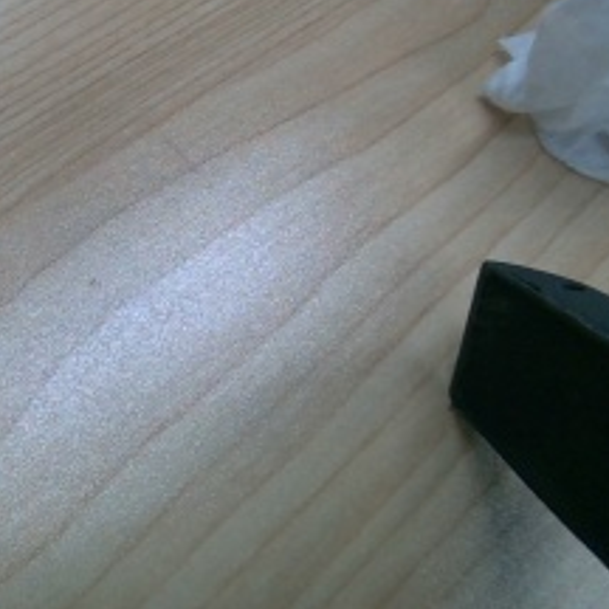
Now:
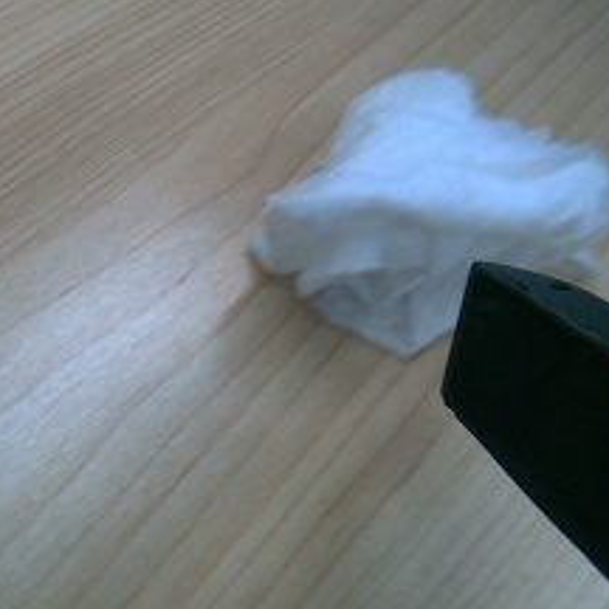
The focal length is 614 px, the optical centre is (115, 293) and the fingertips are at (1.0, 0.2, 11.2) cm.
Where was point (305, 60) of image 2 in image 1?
out of view
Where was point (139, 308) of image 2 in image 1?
[361, 145]
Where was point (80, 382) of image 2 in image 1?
[298, 214]
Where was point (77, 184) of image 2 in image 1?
[284, 19]
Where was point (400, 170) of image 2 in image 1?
out of view
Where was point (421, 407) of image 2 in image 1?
out of view
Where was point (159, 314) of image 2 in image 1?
[382, 153]
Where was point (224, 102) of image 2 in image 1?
out of view
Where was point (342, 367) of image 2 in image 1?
[596, 222]
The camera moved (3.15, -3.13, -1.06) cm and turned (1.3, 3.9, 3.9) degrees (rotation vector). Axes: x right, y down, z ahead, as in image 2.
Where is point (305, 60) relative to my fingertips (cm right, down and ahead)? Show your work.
Match in image 1: out of view, so can't triangulate
Depth ≈ 16.2 cm
Right of the camera = (x - centre x) × depth / focal length = (305 - 115) × 16.2 / 614 = 5.0 cm
Down from the camera = (y - centre y) × depth / focal length = (60 - 293) × 16.2 / 614 = -6.1 cm
From the fingertips = (right, down, depth) - fingertips = (5.0, -6.1, 16.2) - (1.0, 0.2, 11.2) = (4.0, -6.3, 5.0) cm
Between the fingers? no
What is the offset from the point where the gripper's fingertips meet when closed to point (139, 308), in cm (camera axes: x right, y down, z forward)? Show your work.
Match in image 1: (361, 145)
Lens distortion: small
Without the rotation = (361, 145) rotated by (-1.3, -3.9, -3.9) degrees = (303, 148)
Shift in x = 303 - 139 = 164 px
Pixels from centre = 303 - 115 = 188 px
Depth = (focal length × move right - pixels from centre × move ahead) / shift = (614 × 3.15 - 188 × (-1.06)) / 164 = (1934.1 - (-199.28)) / 164 = 2133.38 / 164 = 13.0 cm
Right of the camera = (x - centre x) × depth / focal length = (139 - 115) × 13.0 / 614 = 0.5 cm
Down from the camera = (y - centre y) × depth / focal length = (308 - 293) × 13.0 / 614 = 0.3 cm
From the fingertips = (right, down, depth) - fingertips = (0.5, 0.3, 13.0) - (1.0, 0.2, 11.2) = (-0.5, 0.1, 1.8) cm
Between the fingers? no
